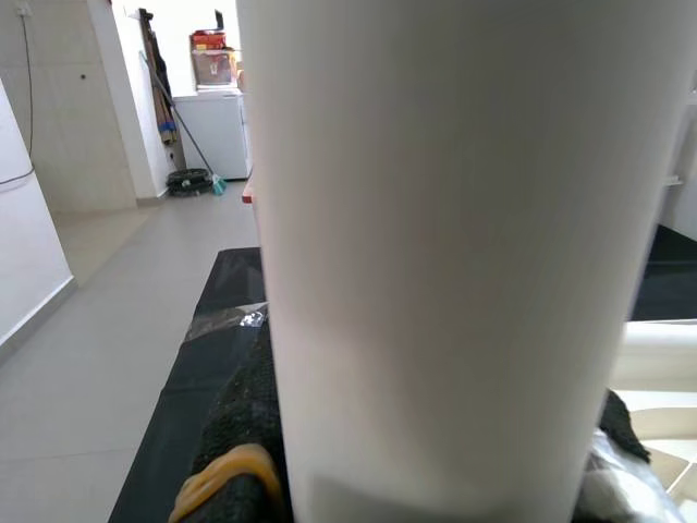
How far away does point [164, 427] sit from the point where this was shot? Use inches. 17
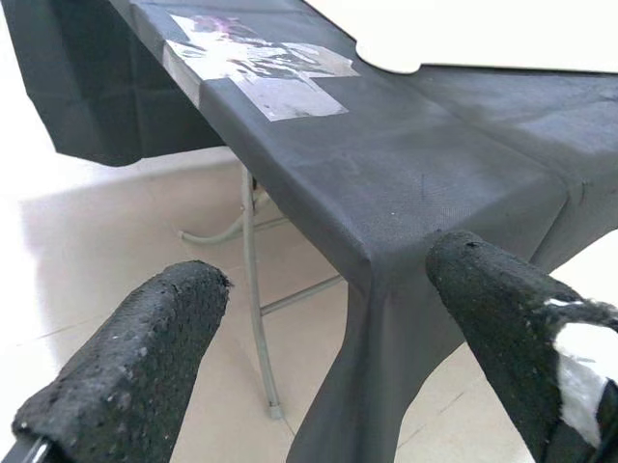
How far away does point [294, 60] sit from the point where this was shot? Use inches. 13
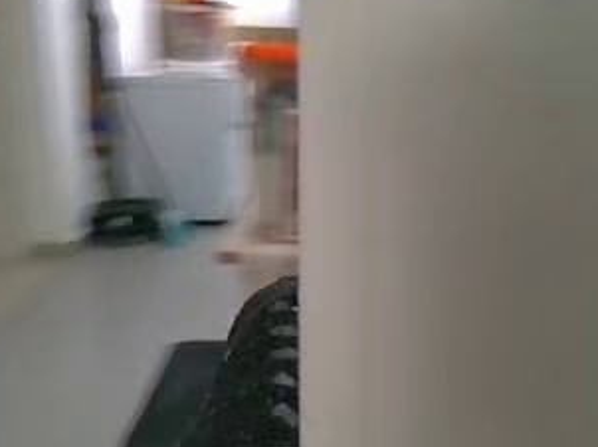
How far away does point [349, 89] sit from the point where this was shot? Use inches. 2
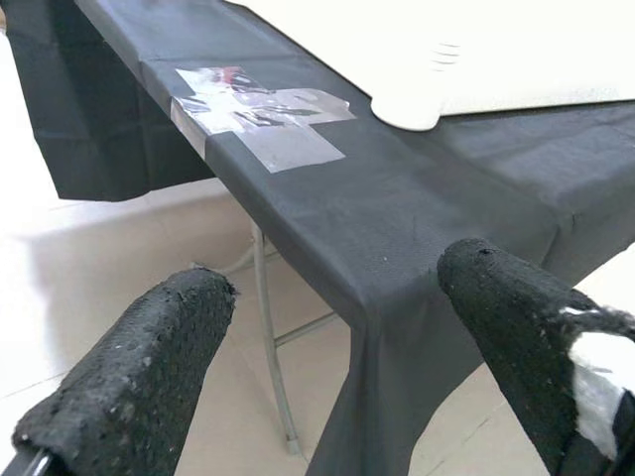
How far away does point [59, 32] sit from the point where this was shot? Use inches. 29
